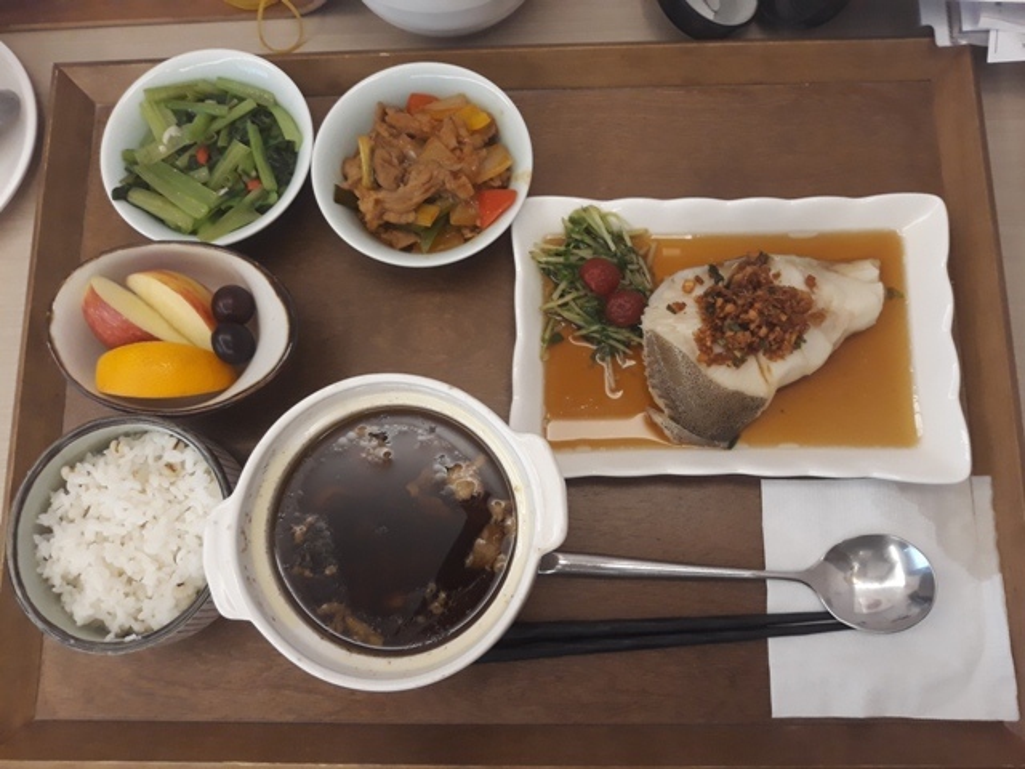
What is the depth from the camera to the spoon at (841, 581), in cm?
40.8
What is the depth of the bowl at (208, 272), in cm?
42.8
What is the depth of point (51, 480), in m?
0.370
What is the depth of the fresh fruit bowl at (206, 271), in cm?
42.8
